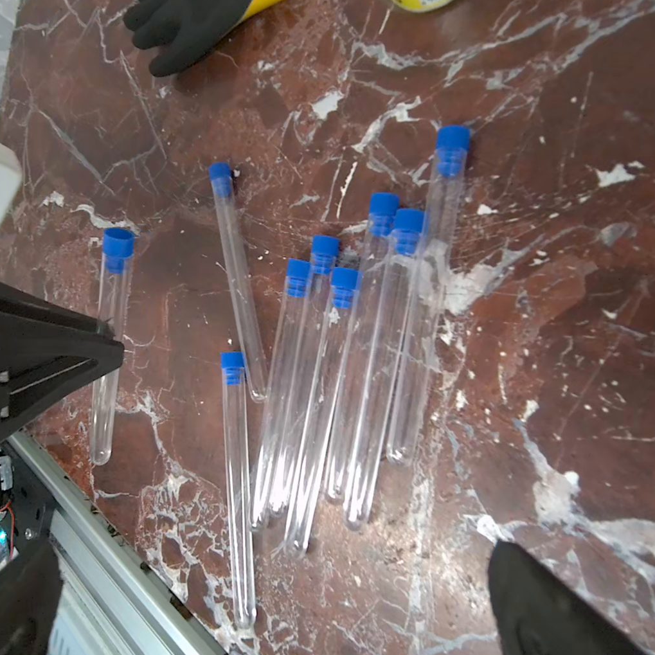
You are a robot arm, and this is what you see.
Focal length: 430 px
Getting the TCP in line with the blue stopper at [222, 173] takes 3.6 cm left and 3.2 cm up.
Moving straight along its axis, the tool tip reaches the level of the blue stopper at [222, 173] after 25.4 cm.
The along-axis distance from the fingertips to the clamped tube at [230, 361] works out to 18.1 cm.
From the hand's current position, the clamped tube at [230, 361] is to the left.
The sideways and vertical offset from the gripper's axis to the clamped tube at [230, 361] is 2.8 cm left and 6.8 cm down.
